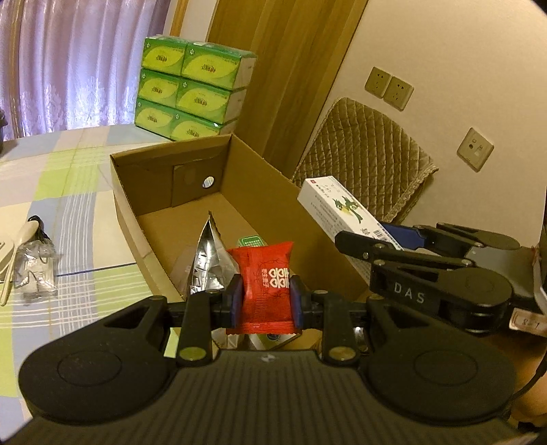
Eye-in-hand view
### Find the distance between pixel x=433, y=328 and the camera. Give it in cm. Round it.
6 cm

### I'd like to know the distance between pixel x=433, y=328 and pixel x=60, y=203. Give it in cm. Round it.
52 cm

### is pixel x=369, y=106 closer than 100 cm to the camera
Yes

